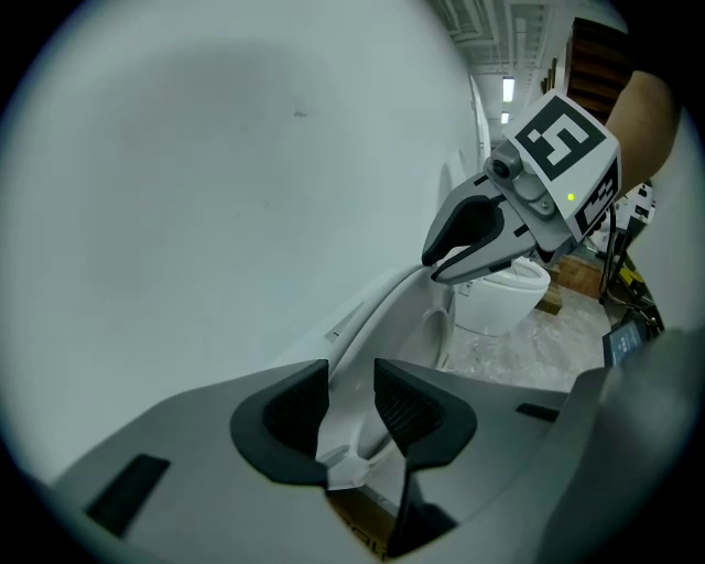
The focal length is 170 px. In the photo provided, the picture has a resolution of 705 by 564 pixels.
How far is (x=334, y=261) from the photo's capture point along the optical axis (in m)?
0.379

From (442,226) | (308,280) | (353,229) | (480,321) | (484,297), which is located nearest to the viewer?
(442,226)

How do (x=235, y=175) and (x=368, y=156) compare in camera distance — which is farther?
(x=368, y=156)

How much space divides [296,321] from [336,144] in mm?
387

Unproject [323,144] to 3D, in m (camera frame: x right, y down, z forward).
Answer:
(-0.054, -0.266, 0.271)

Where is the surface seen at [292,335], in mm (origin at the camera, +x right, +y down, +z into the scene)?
(-129, 122, 349)

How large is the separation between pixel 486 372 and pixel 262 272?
49.31 inches

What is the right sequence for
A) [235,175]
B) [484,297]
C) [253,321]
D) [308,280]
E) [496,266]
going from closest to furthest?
[496,266]
[235,175]
[253,321]
[308,280]
[484,297]

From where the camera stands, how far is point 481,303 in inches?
31.72

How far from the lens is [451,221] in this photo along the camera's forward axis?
154 mm

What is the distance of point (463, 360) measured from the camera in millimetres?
868

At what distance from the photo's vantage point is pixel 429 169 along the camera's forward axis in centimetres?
61.5

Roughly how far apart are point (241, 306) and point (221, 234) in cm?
12.4

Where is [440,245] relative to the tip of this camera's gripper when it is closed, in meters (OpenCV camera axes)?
(0.088, -0.091, 0.054)

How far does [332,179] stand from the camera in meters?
0.311

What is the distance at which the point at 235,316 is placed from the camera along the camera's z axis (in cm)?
25.0

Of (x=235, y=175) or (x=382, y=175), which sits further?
(x=382, y=175)

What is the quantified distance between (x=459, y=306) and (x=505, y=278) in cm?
33.8

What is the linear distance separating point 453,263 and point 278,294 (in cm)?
28.6

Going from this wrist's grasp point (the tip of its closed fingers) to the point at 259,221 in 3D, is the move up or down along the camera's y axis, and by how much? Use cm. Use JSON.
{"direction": "up", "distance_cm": 14.8}

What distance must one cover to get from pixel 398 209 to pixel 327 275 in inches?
13.24

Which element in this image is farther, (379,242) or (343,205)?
(379,242)

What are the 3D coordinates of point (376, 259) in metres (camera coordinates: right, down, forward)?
(0.077, -0.064, 0.496)

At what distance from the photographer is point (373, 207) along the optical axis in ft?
1.399

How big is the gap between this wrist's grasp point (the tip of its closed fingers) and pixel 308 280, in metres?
0.257

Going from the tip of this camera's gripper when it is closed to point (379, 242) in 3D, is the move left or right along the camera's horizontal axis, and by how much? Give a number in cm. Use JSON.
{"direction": "right", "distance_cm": 7.8}

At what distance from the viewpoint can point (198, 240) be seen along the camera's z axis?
18.4 cm
